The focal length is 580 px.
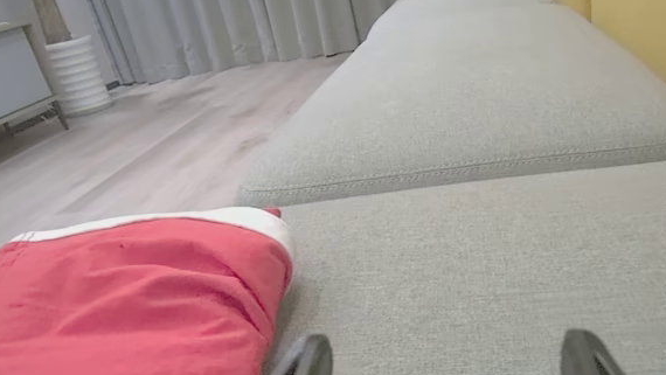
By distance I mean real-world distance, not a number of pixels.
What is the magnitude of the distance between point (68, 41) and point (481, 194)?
3.352 m

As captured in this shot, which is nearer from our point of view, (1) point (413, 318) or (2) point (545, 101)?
(1) point (413, 318)

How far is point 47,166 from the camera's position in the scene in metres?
2.539

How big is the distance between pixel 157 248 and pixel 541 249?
0.646ft

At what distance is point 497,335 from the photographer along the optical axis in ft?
0.798

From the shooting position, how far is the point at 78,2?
13.042 feet

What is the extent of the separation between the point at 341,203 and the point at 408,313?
0.200 meters

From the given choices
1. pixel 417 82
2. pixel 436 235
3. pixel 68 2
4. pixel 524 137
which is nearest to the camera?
pixel 436 235

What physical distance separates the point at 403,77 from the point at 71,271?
0.658 metres

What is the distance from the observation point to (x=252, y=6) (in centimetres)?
387.8

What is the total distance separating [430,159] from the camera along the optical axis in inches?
24.45

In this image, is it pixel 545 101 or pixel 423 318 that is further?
pixel 545 101

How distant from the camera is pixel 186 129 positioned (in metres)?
2.671

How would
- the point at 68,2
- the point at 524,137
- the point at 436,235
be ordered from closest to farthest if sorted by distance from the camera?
the point at 436,235 < the point at 524,137 < the point at 68,2

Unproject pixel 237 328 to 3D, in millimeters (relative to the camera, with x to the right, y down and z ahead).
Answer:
(-41, 60, 250)

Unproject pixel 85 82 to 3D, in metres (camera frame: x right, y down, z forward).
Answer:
(-1.270, -0.523, 3.444)

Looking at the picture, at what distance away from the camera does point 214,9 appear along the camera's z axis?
3.937m

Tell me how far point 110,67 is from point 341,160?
3.860 metres

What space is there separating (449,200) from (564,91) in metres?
0.353

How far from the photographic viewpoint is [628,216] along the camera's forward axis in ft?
1.070

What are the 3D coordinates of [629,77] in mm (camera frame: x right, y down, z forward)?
(373, -143, 715)

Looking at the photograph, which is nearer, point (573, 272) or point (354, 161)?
point (573, 272)

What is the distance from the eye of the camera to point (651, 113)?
0.602 m
